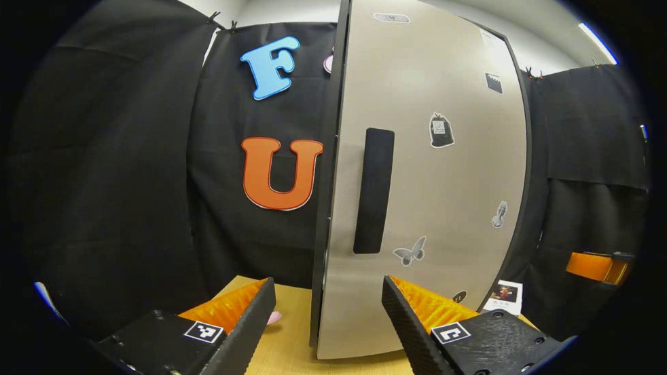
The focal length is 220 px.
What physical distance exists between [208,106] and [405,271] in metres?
0.92

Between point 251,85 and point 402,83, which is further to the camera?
point 251,85

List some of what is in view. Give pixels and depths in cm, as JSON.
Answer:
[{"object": "black vertical handle", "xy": [373, 190], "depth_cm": 28.9}]

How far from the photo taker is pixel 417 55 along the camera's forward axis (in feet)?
0.89

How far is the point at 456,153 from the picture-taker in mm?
291

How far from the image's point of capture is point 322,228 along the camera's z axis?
0.982 ft

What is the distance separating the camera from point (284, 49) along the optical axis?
755 millimetres

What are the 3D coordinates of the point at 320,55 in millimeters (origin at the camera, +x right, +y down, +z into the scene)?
(-58, -632, 761)

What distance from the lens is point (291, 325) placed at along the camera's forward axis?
1.733ft

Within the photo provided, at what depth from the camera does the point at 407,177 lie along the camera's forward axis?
0.959 ft

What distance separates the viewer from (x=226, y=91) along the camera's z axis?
2.422 feet

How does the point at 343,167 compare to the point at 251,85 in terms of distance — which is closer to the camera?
the point at 343,167

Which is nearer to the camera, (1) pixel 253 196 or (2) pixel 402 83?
(2) pixel 402 83

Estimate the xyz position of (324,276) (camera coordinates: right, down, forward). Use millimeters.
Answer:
(-14, 155, 307)

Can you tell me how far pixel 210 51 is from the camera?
2.274ft

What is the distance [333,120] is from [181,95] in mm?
736

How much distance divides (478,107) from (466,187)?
0.518 feet

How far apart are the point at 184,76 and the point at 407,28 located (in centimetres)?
81.2
